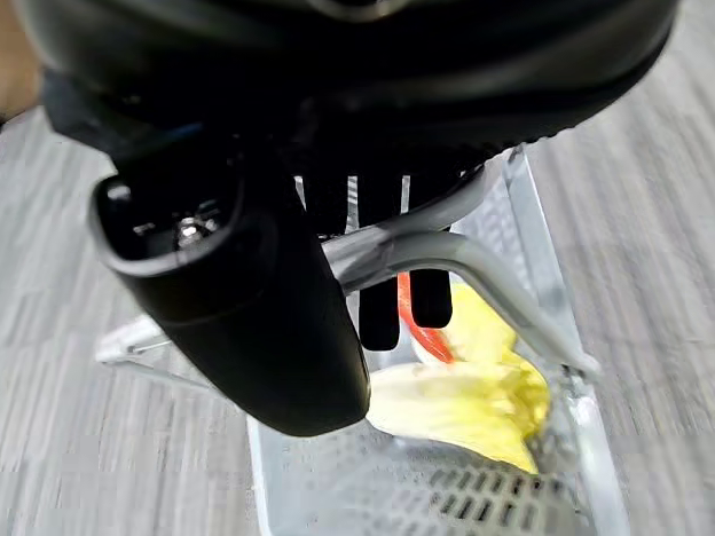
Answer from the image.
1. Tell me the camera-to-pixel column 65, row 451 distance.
0.870 m
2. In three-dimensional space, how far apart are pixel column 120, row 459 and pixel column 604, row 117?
1.285 m
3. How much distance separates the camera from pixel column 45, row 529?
0.796 m
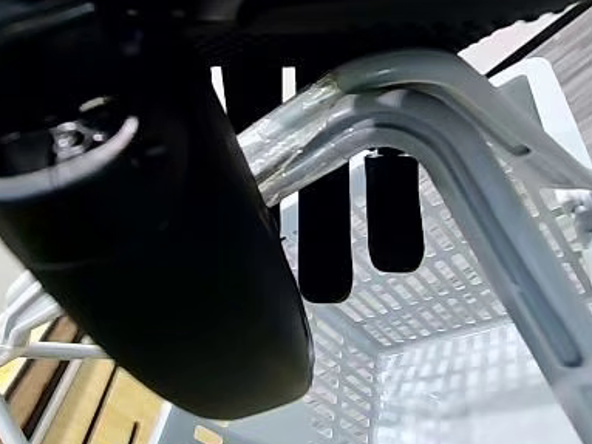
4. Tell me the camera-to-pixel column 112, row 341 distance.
0.066 m
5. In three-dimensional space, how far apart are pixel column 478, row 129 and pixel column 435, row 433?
0.330 m
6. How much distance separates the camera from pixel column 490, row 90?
0.076 m
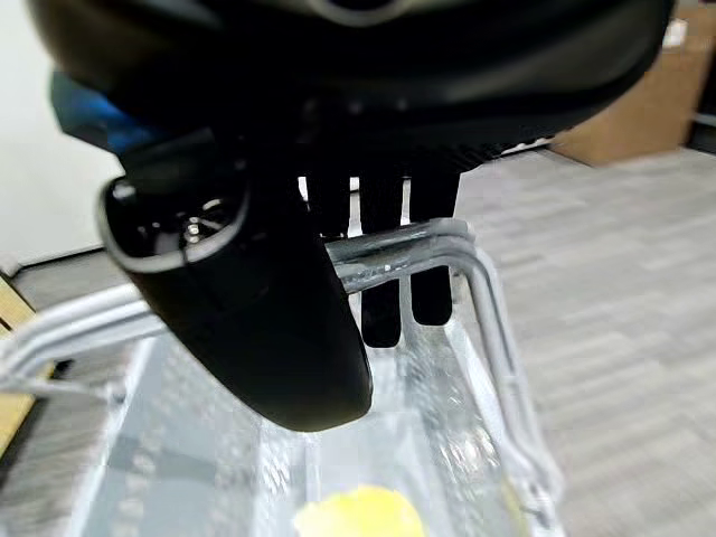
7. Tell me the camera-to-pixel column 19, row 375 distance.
0.097 m
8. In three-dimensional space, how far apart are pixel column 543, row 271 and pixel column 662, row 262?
0.365 m
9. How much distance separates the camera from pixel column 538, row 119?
0.061 m
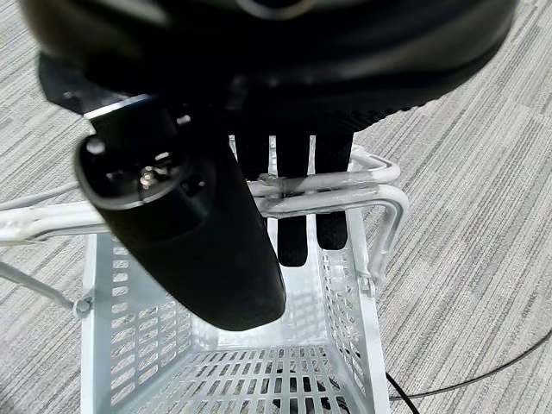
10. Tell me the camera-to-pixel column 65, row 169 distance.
0.842 m
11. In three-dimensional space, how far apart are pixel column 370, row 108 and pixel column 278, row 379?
0.372 m
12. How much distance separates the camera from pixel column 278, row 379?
0.341 m
